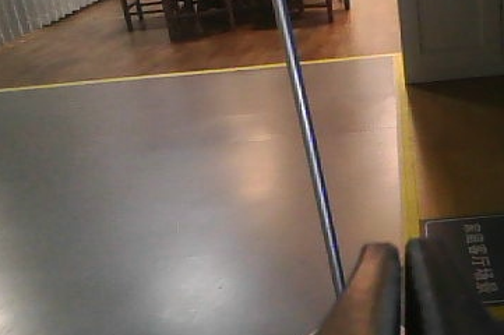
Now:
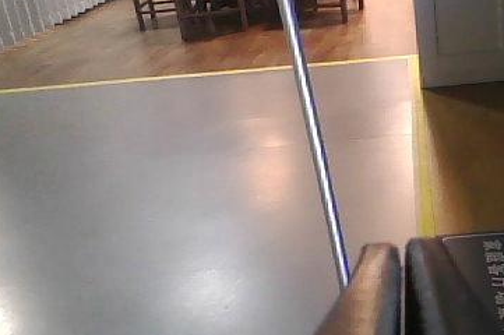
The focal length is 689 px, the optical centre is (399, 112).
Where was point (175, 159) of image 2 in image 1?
[166, 154]
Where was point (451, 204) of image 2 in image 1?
[434, 192]
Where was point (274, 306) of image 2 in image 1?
[265, 287]
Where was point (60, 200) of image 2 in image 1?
[55, 193]
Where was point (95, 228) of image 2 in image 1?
[90, 218]
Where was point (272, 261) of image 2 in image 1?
[263, 246]
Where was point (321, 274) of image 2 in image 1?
[310, 257]
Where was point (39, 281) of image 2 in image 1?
[38, 268]
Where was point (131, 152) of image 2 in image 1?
[123, 148]
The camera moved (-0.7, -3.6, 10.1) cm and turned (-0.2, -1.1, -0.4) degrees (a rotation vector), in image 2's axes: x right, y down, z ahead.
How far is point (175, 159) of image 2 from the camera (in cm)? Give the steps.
In image 1: (166, 154)
Lens distortion: small
Corrected for the turn = (166, 154) rotated by (0.2, 1.1, 0.4) degrees = (180, 150)
Shift in y = 150 − 159 = -9 px, too small to triangulate
Estimated depth ≈ 276.3 cm
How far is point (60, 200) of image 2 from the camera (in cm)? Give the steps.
In image 1: (55, 193)
Lens distortion: small
Corrected for the turn = (55, 193) rotated by (0.2, 1.1, 0.4) degrees = (71, 187)
Shift in y = 187 − 200 = -13 px
Pixels from centre = 187 − 112 = 75 px
Depth = (focal length × move down − pixels from centre × move ahead) / shift = (689 × (-3.6) − 75 × 10.1) / (-13) = (-2480.4 − 757.5) / (-13) = -3237.9 / (-13) = 249.1 cm
